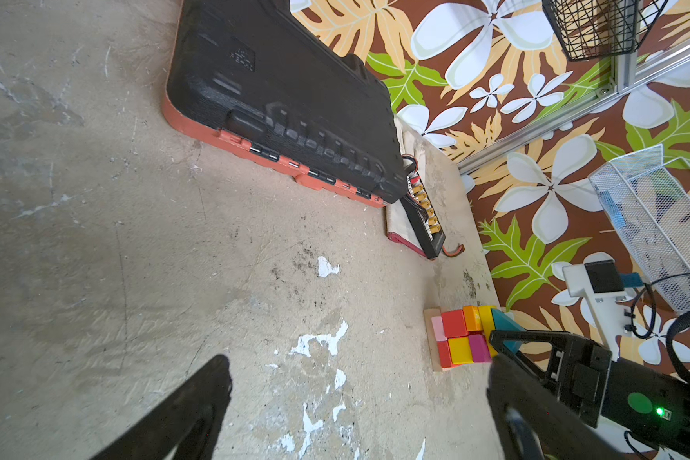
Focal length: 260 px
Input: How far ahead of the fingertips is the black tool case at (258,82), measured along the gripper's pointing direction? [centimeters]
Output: 17.6 cm
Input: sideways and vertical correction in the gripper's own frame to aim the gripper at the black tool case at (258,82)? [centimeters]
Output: left: 7.9 cm, up: 8.6 cm
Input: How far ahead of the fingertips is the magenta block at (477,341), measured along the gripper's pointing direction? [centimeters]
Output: 16.6 cm
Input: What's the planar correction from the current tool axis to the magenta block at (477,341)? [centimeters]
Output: right: 14.7 cm, down: 18.0 cm
